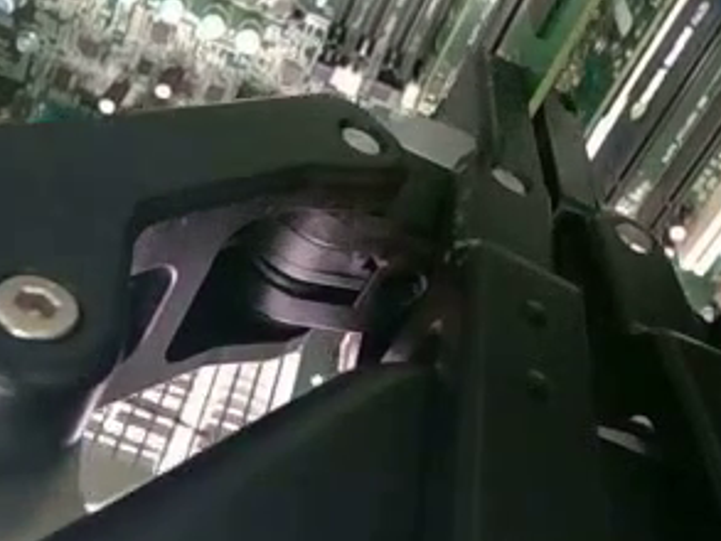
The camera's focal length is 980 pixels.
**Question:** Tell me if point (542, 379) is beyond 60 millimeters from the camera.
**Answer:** Yes.

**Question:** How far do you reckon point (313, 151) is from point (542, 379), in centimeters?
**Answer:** About 4.0 centimeters apart.

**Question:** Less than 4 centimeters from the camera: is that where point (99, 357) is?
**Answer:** No.

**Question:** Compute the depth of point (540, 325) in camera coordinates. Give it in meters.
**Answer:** Approximately 0.091 meters.

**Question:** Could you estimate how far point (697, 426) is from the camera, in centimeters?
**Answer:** Looks like 8.8 centimeters.

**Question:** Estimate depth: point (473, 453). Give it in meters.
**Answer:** That's 0.073 meters.

